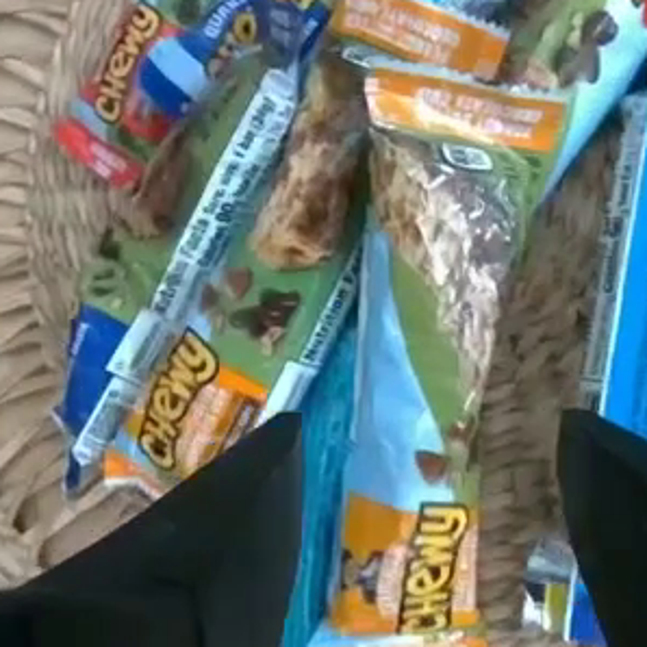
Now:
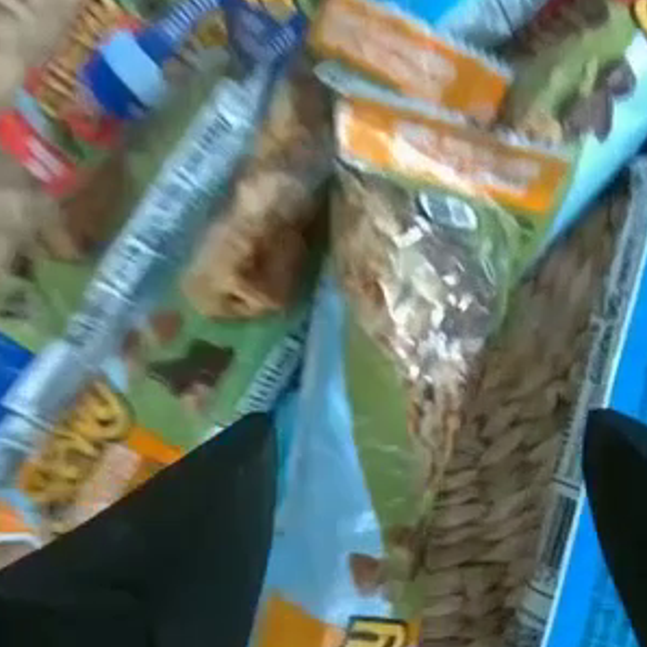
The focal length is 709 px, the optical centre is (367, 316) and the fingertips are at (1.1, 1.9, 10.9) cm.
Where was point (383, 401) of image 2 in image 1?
[429, 322]
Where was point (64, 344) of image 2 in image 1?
[149, 312]
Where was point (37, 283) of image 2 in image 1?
[122, 262]
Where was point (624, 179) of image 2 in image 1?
[616, 116]
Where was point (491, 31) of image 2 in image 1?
[488, 0]
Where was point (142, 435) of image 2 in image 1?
[228, 375]
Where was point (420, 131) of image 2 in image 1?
[436, 93]
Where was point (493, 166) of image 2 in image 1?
[501, 115]
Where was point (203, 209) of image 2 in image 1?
[257, 180]
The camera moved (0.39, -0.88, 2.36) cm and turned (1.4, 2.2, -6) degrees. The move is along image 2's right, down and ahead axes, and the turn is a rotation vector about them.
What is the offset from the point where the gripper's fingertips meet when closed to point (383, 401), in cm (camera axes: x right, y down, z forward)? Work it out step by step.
Same point in image 1: (429, 322)
Lens distortion: small
With the camera's turn undone = (429, 322) rotated by (-1.4, -2.2, 6) degrees = (400, 344)
Parallax in y = 344 - 401 = -57 px
Pixels from centre = 344 - 316 = 28 px
Depth = (focal length · move down - pixels from centre · move ahead) / parallax = (709 · (-0.88) - 28 · 2.36) / (-57) = (-623.92 - 66.08) / (-57) = -690 / (-57) = 12.1 cm
Right of the camera = (x - centre x) · depth / focal length = (383 - 367) · 12.1 / 709 = 0.3 cm
Down from the camera = (y - centre y) · depth / focal length = (401 - 316) · 12.1 / 709 = 1.5 cm
From the fingertips = (right, down, depth) - fingertips = (0.3, 1.5, 12.1) - (1.1, 1.9, 10.9) = (-0.8, -0.4, 1.2) cm
Would the fingertips close on that exact spot? maybe
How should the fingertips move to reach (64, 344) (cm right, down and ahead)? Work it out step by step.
Same point in image 1: (149, 312)
Lens distortion: small
With the camera's turn undone = (149, 312) rotated by (-1.4, -2.2, 6) degrees = (120, 305)
Parallax in x = 120 - 64 = 56 px
Pixels from centre = 120 - 367 = -247 px
Depth = (focal length · move right - pixels from centre · move ahead) / parallax = (709 · 0.39 - (-247) · 2.36) / 56 = (276.51 - (-582.92)) / 56 = 859.43 / 56 = 15.3 cm
Right of the camera = (x - centre x) · depth / focal length = (64 - 367) · 15.3 / 709 = -6.5 cm
Down from the camera = (y - centre y) · depth / focal length = (344 - 316) · 15.3 / 709 = 0.6 cm
From the fingertips = (right, down, depth) - fingertips = (-6.5, 0.6, 15.3) - (1.1, 1.9, 10.9) = (-7.6, -1.3, 4.4) cm
Would the fingertips close on that exact spot? no
